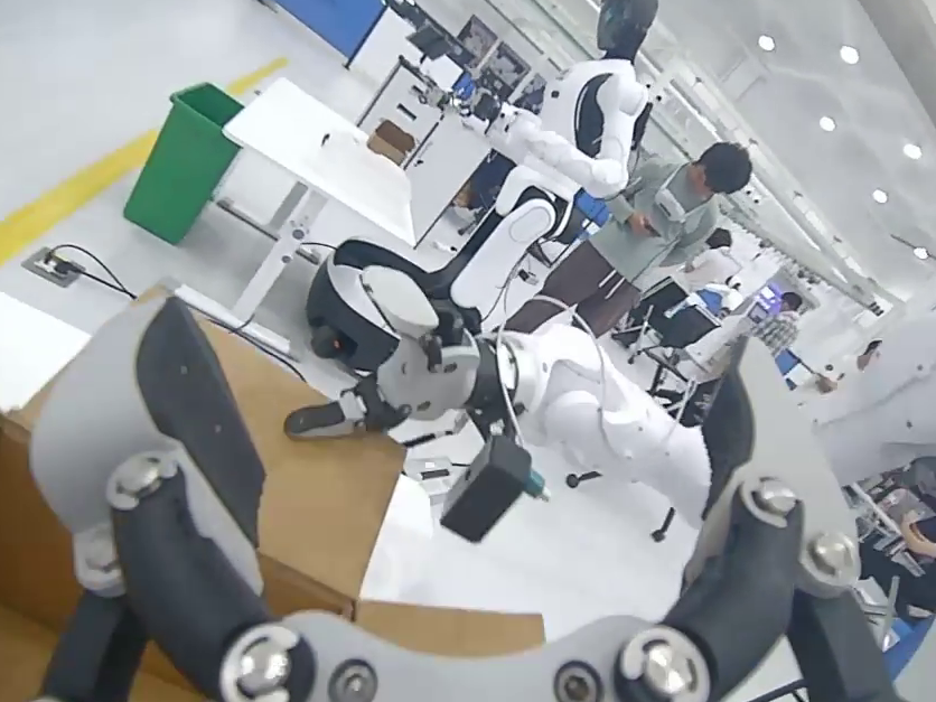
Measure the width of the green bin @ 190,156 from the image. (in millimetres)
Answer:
approximately 224 millimetres
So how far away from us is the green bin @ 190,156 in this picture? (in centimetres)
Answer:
approximately 169.5 centimetres
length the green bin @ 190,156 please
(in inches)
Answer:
approximately 22.4 inches
